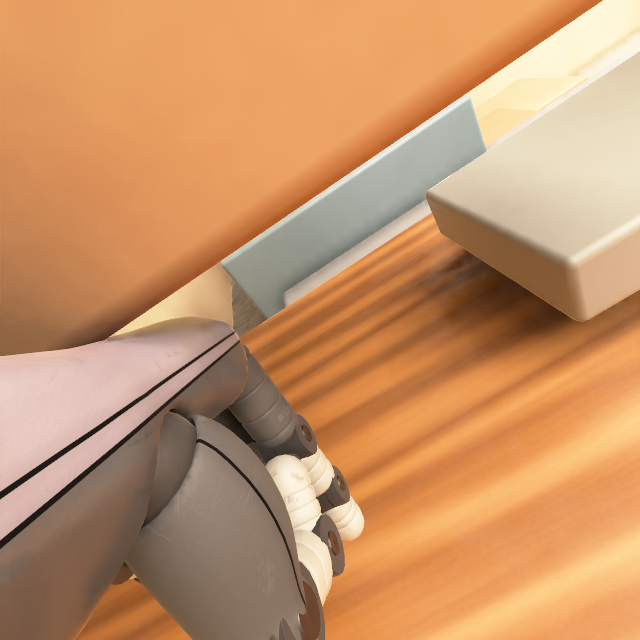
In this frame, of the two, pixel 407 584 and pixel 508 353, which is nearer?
pixel 407 584

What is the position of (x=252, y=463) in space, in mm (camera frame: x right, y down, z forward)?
(-14, 29, 80)

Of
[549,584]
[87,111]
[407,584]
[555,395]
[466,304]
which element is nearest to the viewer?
[87,111]

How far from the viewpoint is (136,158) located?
2.57 inches

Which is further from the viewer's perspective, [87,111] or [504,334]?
[504,334]

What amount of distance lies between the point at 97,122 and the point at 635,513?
0.831 ft

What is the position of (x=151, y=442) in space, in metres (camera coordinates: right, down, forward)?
(-0.028, 0.020, 0.065)

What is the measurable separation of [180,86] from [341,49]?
1.06 inches

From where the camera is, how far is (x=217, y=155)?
0.07 meters

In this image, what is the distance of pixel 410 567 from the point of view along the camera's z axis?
0.713 feet

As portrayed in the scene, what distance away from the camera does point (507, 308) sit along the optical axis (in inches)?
12.33

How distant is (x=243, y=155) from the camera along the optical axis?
0.225ft

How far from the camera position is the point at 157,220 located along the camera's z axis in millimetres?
71

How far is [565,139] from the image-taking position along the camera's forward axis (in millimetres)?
293

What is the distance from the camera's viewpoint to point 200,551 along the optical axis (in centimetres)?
6.8

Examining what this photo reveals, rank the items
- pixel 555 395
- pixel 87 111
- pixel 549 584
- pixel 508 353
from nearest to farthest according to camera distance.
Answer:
pixel 87 111 → pixel 549 584 → pixel 555 395 → pixel 508 353

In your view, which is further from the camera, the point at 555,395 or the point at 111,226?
the point at 555,395

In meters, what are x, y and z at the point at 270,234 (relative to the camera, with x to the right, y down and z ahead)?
(-0.106, -0.182, 0.828)

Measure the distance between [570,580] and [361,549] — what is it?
0.11 m

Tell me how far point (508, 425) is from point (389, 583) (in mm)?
117

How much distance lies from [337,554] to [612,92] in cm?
38.6

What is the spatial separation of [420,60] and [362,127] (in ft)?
0.05

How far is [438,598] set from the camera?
7.89 inches
